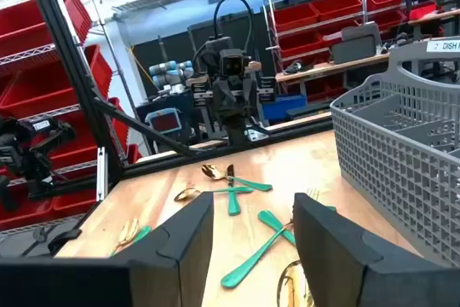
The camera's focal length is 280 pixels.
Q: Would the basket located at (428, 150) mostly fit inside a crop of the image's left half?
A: No.
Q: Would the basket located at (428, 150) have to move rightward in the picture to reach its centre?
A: No.
